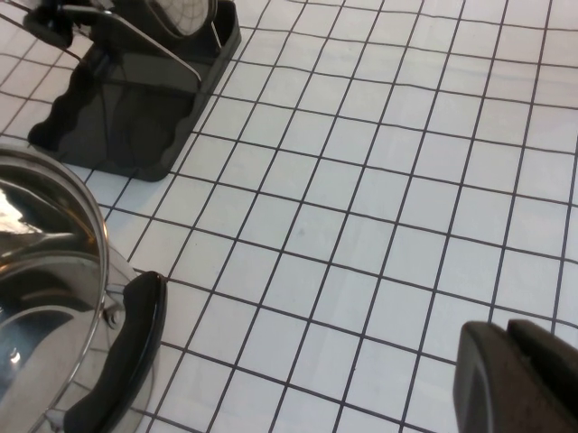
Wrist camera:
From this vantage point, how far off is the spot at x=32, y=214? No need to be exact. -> About 40 cm.
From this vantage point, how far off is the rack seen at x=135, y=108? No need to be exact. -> About 55 cm.
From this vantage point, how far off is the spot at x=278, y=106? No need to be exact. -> About 52 cm.
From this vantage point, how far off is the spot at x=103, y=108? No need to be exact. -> About 56 cm.
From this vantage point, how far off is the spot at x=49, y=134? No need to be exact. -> About 54 cm.
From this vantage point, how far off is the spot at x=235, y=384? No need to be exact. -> About 39 cm.
